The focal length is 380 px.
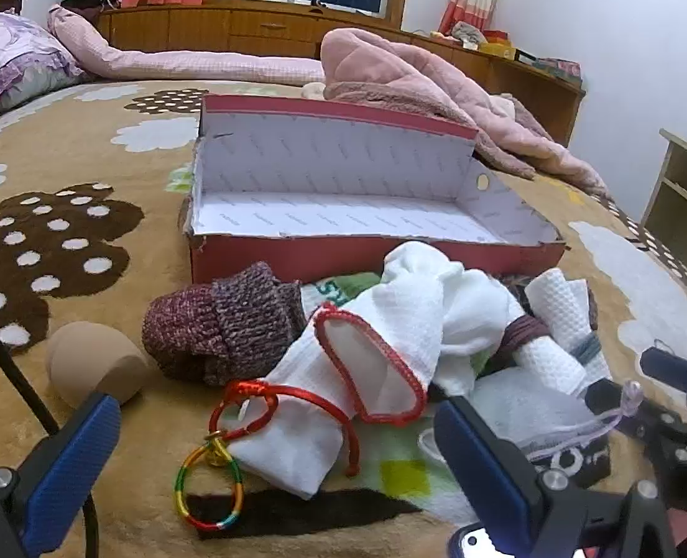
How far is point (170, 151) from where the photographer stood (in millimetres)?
422

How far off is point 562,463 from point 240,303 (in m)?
0.188

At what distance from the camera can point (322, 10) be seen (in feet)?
6.855

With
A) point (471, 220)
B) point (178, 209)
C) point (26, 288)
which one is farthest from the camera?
point (471, 220)

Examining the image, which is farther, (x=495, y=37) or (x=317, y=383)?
(x=495, y=37)

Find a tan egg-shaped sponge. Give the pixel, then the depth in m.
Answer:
(92,361), 0.122 m

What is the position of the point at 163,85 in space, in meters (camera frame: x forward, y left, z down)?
(0.821, 0.446, -0.515)

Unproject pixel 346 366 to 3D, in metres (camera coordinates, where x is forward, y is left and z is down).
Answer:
(0.135, -0.002, 0.031)

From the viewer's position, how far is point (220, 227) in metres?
0.275

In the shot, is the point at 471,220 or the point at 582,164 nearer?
the point at 471,220

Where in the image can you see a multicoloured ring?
(209,491)

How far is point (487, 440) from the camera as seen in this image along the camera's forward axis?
0.273 ft

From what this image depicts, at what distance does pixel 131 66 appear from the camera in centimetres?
87.8

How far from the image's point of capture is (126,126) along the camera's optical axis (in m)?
0.508

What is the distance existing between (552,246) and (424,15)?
9.447 ft

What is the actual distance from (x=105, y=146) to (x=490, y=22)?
3073mm

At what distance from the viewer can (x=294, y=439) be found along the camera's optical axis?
12.9 centimetres

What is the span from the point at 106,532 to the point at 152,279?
0.156 metres

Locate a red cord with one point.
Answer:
(321, 402)

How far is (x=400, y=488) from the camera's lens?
0.467ft
